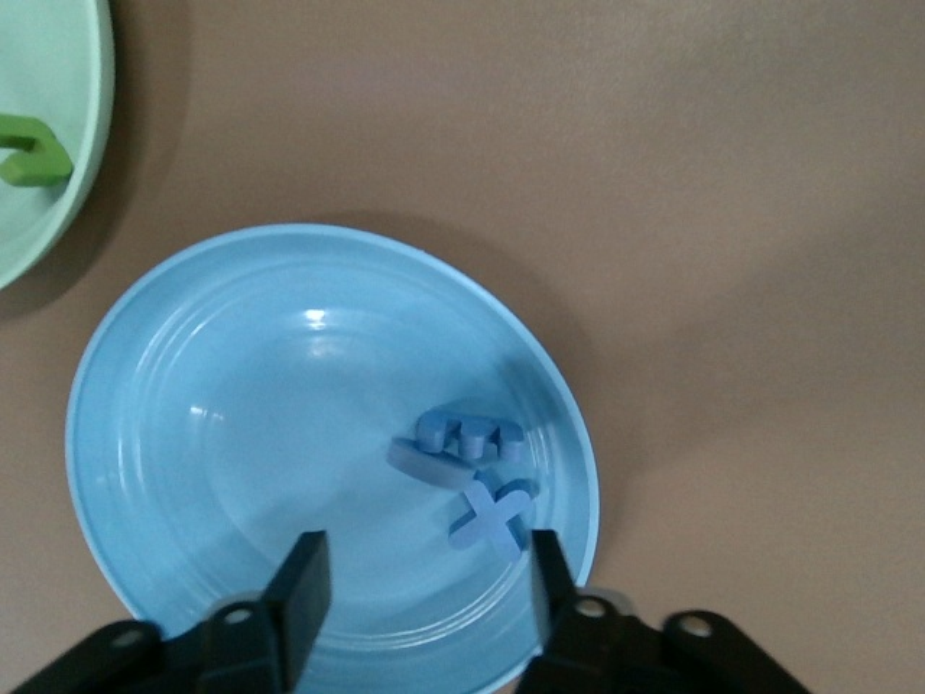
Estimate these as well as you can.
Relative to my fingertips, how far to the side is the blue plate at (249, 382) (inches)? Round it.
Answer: Best guess: 3 inches left.
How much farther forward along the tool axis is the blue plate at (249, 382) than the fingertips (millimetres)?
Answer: Roughly 61 millimetres.
